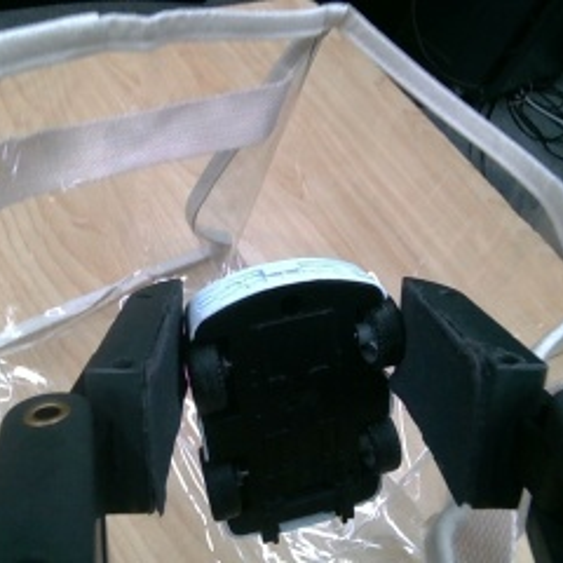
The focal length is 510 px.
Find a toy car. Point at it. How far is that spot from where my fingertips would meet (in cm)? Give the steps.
Where the fingertips would meet: pixel (290, 310), depth: about 11.2 cm
Toy car: pixel (294, 392), depth: about 9.4 cm
Forward = object depth - fingertip depth = 9.4 - 11.2 = -1.8 cm
Right of the fingertips: about -0.1 cm
Down from the fingertips: about 1.4 cm
Total distance = sqrt(forward^2 + right^2 + down^2) = sqrt((-1.8)^2 + (-0.1)^2 + 1.4^2) = 2.3 cm
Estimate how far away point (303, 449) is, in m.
0.097
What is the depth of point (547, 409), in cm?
7.0
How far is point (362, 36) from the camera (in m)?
0.219
